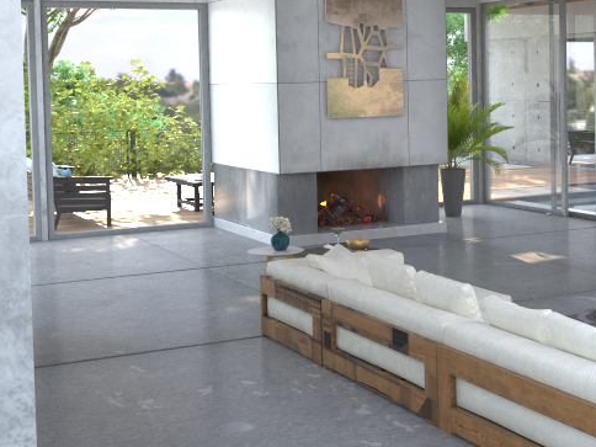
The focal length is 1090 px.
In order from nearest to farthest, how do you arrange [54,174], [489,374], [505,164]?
[489,374]
[54,174]
[505,164]

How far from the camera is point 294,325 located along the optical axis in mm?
7107

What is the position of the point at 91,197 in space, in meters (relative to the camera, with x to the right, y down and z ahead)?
(-2.35, -0.31, 12.79)

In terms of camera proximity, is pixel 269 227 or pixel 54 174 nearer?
pixel 269 227

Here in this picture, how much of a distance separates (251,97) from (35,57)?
249 cm

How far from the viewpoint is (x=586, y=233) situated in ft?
38.6

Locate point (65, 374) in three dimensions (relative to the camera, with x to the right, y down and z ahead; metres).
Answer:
(-1.37, 0.89, 6.77)

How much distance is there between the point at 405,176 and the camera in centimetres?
1210

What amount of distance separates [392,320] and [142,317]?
2.96m

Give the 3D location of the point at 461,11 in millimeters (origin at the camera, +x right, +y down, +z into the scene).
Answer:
(2194, -2851, 14442)

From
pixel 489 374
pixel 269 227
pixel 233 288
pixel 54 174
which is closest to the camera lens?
pixel 489 374

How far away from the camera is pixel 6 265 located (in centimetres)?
229

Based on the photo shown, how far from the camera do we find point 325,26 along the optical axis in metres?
11.4

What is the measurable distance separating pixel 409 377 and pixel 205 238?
6834 millimetres

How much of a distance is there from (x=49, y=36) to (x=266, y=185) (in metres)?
3.03

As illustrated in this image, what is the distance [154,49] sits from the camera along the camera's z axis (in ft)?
42.3

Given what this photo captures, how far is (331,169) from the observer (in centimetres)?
1159

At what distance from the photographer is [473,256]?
10500mm

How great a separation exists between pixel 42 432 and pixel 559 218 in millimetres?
8671

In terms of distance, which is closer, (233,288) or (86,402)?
(86,402)

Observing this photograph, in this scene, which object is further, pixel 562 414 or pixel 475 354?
pixel 475 354

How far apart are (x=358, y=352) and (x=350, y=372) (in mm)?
149

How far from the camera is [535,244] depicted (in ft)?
36.5
